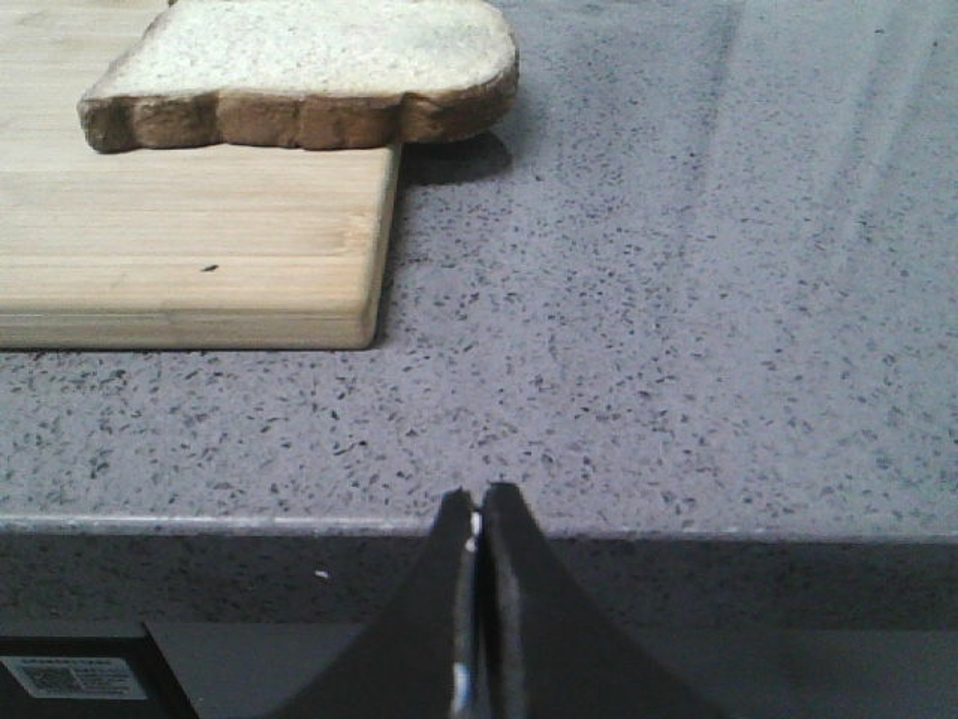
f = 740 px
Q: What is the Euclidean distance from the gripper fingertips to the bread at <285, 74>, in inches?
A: 7.4 inches
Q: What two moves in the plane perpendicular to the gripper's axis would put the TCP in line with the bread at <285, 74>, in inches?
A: 2.6 inches left, then 2.7 inches up
